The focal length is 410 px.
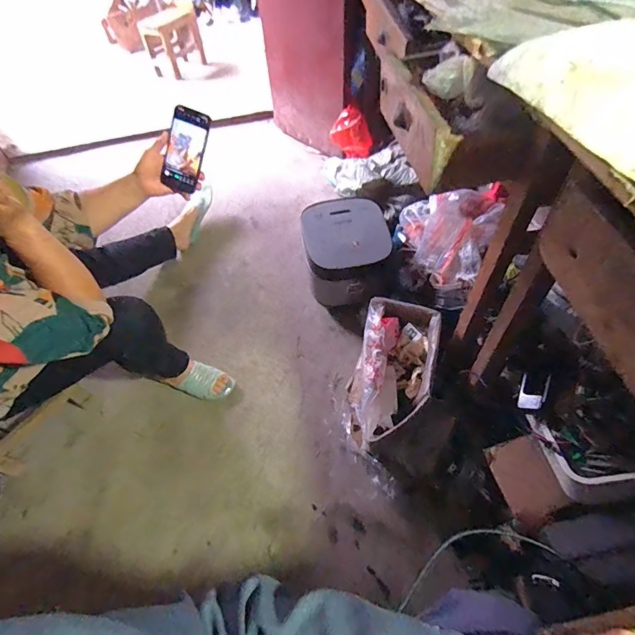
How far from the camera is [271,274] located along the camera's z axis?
57.63 inches

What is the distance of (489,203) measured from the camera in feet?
3.935

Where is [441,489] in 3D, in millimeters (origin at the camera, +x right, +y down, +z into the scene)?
(286, 399, 945)

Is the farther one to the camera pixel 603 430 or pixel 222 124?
pixel 222 124

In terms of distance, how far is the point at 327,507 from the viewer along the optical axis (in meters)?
1.019

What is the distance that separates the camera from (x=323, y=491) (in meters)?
1.042

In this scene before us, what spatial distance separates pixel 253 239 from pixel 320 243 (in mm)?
400

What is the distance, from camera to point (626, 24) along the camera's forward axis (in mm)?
584

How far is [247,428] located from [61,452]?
19.62 inches

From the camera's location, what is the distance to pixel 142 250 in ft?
4.750

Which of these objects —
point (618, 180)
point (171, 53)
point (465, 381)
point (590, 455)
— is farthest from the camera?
point (171, 53)

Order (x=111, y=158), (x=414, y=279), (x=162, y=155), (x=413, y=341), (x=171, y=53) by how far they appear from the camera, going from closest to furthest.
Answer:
(x=162, y=155) → (x=413, y=341) → (x=414, y=279) → (x=111, y=158) → (x=171, y=53)

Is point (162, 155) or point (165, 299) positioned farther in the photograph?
point (165, 299)

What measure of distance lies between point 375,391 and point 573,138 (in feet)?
2.190

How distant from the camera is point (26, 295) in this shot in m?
0.657

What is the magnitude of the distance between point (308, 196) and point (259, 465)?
1082 millimetres

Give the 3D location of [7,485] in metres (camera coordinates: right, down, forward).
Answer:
(-0.784, 0.425, 1.033)

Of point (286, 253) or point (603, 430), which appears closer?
point (603, 430)

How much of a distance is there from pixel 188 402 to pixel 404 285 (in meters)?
0.739

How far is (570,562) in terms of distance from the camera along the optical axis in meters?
0.692

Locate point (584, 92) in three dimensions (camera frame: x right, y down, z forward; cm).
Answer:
(33.0, -27.8, 50.5)

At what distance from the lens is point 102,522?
3.394 ft

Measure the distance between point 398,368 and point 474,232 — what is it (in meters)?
0.441
